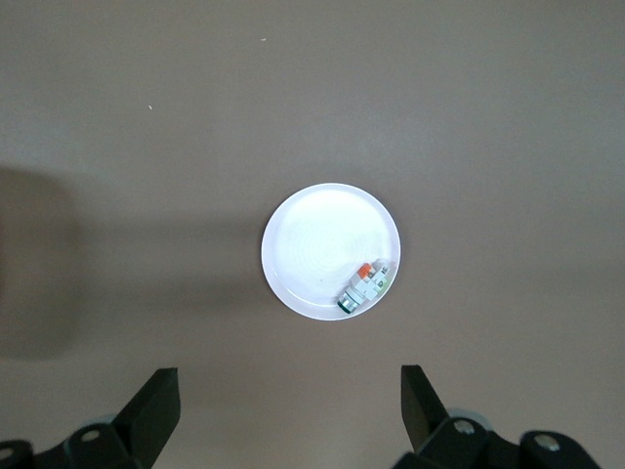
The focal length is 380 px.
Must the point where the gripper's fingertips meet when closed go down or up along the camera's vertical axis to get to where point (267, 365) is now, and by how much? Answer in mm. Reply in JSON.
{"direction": "down", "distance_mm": 125}

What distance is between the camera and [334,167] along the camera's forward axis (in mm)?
501

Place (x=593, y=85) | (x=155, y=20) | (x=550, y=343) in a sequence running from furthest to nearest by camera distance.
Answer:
(x=550, y=343), (x=593, y=85), (x=155, y=20)

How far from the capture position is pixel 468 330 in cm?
54.4

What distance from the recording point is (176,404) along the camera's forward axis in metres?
0.146

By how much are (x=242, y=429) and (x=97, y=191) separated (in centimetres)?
38.9

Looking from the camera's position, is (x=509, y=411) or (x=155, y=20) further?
(x=509, y=411)

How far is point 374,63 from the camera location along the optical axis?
1.589 ft

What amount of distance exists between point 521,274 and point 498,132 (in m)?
0.202

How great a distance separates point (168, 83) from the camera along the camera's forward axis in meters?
0.475

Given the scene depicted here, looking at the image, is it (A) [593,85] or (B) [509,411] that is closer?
(A) [593,85]

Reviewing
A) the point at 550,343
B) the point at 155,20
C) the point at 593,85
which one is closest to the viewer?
the point at 155,20

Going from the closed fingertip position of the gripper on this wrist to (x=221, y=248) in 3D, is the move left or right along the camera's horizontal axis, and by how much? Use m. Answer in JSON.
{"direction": "left", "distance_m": 0.115}

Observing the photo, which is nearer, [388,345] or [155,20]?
[155,20]

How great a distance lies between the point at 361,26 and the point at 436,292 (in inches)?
14.47

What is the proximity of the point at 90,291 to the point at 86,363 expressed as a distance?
10.5 centimetres

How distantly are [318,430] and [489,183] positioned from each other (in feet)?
1.411

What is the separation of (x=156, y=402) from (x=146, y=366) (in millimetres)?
457

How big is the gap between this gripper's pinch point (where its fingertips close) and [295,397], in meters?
0.419

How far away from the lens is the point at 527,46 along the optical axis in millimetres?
491

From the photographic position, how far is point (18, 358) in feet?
1.692

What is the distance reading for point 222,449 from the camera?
1.809 ft

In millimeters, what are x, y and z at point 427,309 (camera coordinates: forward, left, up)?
(536, -160, -104)

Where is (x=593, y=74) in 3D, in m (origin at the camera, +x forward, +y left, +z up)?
(0.500, -0.372, 0.215)

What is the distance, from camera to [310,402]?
54.7 cm

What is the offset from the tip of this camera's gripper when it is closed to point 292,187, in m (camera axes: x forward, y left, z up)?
(0.338, 0.019, 0.125)

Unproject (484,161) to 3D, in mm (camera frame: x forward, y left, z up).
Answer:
(510, -231, 101)
